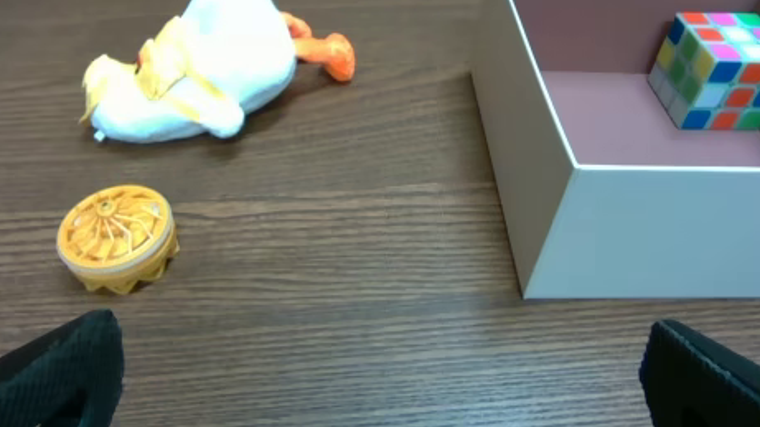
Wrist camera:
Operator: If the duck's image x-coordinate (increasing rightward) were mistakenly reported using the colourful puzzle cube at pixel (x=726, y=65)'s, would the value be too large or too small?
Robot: Too large
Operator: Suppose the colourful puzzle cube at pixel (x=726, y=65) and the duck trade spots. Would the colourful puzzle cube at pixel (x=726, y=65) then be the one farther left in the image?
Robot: Yes
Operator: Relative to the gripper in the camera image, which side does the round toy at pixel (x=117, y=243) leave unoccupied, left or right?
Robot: Right
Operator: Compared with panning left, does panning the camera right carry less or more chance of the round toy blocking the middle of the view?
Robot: Less
